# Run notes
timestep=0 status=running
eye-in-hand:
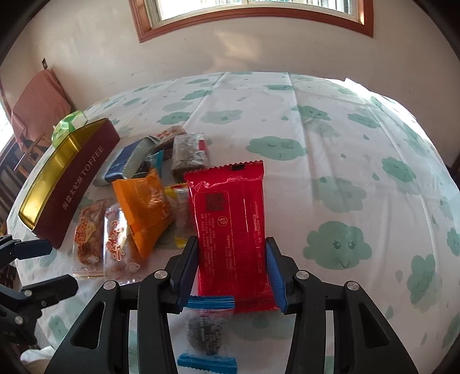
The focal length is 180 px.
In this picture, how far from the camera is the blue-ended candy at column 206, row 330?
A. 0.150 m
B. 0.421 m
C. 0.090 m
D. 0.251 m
C

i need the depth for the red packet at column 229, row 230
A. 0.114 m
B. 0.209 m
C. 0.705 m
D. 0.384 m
A

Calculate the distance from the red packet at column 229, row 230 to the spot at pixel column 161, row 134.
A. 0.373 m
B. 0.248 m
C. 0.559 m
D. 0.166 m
D

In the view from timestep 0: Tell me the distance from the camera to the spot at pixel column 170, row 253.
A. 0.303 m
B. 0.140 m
B

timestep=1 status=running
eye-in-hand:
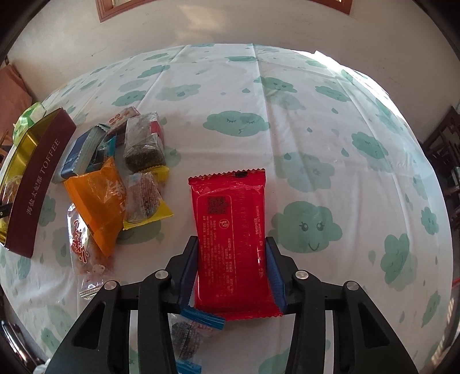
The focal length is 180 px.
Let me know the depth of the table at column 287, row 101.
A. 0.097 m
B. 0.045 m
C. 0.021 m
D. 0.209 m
D

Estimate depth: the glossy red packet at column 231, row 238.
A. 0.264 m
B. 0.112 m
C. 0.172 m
B

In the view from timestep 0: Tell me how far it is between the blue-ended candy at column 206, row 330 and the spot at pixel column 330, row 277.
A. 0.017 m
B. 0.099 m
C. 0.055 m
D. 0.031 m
B

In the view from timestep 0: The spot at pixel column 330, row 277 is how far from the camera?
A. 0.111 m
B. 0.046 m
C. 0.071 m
A

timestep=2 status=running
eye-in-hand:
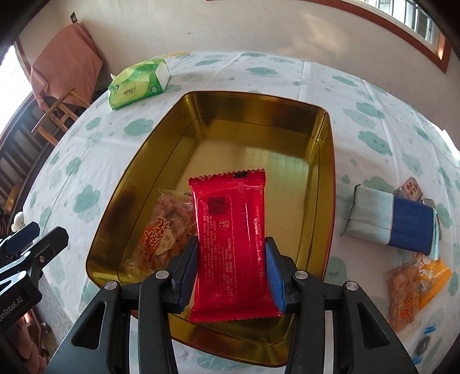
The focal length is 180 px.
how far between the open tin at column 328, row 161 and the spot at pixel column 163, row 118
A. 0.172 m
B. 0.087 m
A

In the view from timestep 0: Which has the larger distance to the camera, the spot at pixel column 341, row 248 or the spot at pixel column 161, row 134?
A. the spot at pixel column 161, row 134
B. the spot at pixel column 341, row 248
A

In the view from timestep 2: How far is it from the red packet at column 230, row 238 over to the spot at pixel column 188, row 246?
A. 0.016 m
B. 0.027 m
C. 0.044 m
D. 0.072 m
B

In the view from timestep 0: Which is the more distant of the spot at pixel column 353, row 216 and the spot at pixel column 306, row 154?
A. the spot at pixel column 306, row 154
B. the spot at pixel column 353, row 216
A

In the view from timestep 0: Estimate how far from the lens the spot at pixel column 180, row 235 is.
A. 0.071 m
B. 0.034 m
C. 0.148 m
C

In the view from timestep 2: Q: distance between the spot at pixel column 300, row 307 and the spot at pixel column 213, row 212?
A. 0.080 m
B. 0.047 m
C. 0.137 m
A

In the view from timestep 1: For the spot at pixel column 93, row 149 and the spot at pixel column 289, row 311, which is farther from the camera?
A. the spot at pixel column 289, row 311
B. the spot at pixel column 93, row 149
B

